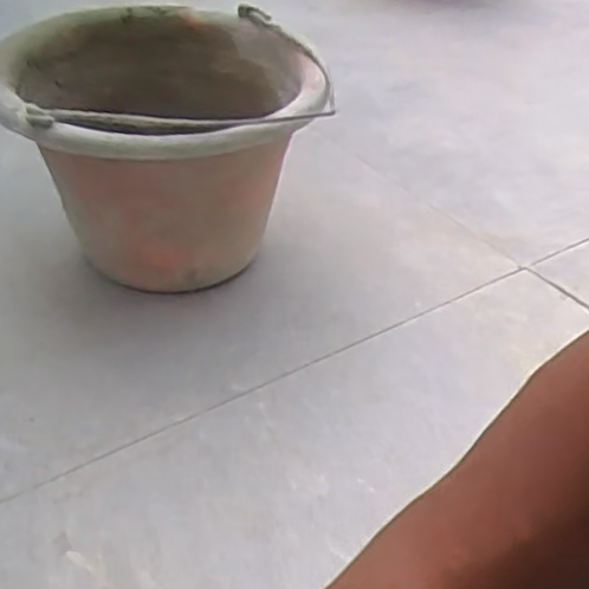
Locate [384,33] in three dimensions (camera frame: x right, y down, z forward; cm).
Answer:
(13.7, -39.5, 113.8)

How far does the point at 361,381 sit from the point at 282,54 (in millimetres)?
269

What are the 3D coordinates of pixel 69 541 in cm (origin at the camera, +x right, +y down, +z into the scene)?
(-12.7, 13.9, 41.3)

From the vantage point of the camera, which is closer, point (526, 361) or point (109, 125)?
point (109, 125)

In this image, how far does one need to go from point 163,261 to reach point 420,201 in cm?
29.2

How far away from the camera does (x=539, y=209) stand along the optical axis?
2.413 ft

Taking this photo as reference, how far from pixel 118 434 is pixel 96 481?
0.128 feet

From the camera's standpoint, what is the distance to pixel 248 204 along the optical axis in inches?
21.16

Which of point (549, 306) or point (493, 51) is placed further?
point (493, 51)

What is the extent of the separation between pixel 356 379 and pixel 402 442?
65mm

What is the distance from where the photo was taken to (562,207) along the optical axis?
0.740 metres

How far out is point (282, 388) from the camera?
51.7 cm

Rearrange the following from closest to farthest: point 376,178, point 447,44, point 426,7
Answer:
point 376,178, point 447,44, point 426,7

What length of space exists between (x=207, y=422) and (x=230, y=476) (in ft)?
0.153

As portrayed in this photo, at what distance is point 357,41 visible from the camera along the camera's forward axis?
1120 mm

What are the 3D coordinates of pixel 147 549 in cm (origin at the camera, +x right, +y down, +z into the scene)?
(-8.2, 14.3, 40.9)

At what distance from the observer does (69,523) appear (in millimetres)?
422

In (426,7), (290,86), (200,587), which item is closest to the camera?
(200,587)

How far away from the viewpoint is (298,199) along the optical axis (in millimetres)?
717

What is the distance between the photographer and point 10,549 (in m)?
0.405

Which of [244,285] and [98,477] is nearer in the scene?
[98,477]

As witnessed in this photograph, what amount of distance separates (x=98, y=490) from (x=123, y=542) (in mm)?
40

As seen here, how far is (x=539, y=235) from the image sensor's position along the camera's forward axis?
70.1 centimetres
